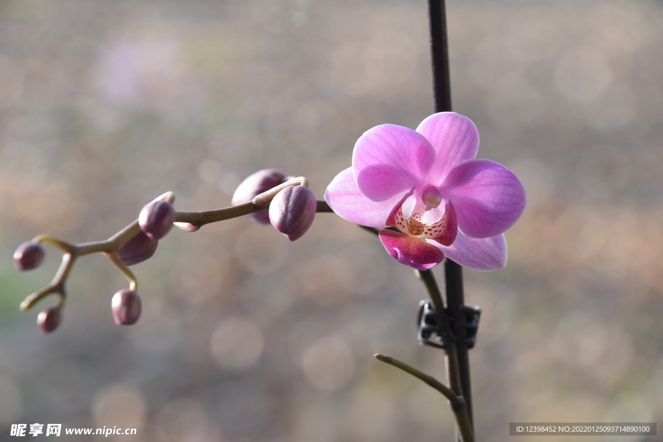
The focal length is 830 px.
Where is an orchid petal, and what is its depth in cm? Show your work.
Pixel: (485, 197)
Edge pixels: (450, 169), (515, 221)
Apparent size = sqrt((515 - 450)^2 + (221 - 169)^2) = 83 px
True size ≈ 2.6 cm
Depth = focal length * true size / apparent size = 830 * 2.6 / 83 = 26.0 cm
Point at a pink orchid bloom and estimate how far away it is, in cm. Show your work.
Pixel: (430, 193)
Edge pixels: (353, 165), (512, 223)
Apparent size = sqrt((512 - 353)^2 + (223 - 165)^2) = 169 px
True size ≈ 5.4 cm
Depth = focal length * true size / apparent size = 830 * 5.4 / 169 = 26.5 cm
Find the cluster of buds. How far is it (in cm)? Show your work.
Pixel: (157, 222)
Edge pixels: (22, 304), (308, 190)
Apparent size = sqrt((308 - 22)^2 + (304 - 190)^2) = 308 px
True size ≈ 9.0 cm
Depth = focal length * true size / apparent size = 830 * 9.0 / 308 = 24.3 cm
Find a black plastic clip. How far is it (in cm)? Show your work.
Pixel: (447, 326)
Edge pixels: (419, 325), (478, 326)
Apparent size = sqrt((478 - 419)^2 + (326 - 325)^2) = 59 px
True size ≈ 2.1 cm
Depth = focal length * true size / apparent size = 830 * 2.1 / 59 = 29.5 cm
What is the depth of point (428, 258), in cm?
25.3
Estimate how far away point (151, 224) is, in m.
0.23
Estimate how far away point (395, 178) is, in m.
0.27
